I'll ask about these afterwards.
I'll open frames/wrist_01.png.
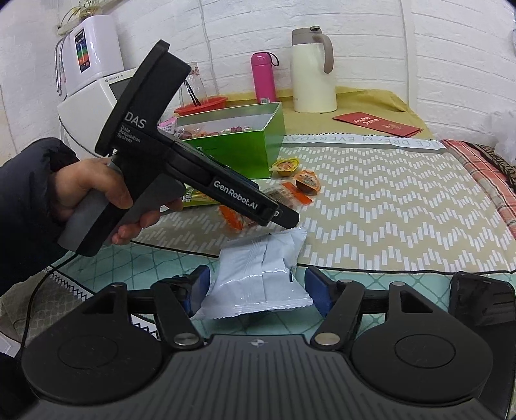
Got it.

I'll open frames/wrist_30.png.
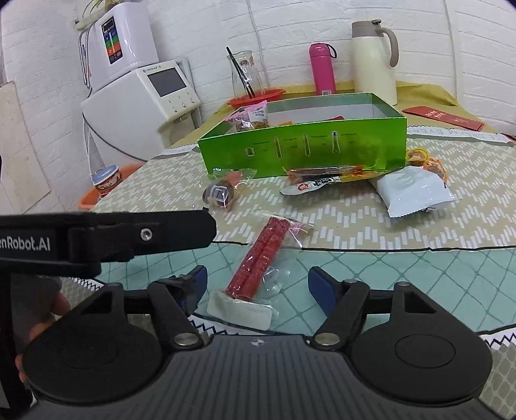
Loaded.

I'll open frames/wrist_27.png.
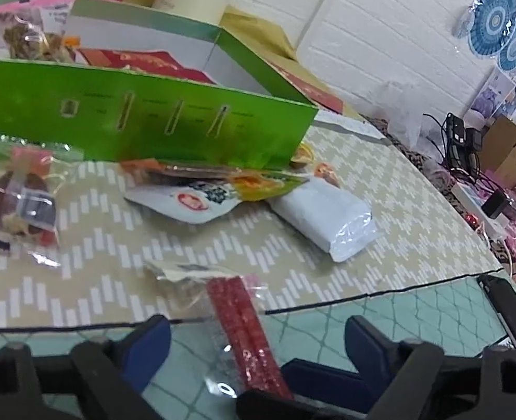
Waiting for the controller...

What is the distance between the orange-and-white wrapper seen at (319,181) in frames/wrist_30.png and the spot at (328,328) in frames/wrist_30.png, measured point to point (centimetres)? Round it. approx. 21 centimetres
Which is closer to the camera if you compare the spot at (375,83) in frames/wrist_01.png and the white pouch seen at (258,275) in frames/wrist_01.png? the white pouch seen at (258,275) in frames/wrist_01.png
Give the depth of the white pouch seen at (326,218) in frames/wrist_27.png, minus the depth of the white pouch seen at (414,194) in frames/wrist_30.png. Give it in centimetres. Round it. 9 centimetres
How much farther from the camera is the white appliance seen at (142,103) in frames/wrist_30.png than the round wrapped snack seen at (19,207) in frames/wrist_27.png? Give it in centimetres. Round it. 51 centimetres
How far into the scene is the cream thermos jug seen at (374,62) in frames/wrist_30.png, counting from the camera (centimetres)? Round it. approx. 51 centimetres
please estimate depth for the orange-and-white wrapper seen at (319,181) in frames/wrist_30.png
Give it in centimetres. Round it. approx. 25 centimetres
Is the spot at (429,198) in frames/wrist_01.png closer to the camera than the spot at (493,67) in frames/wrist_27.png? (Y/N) Y
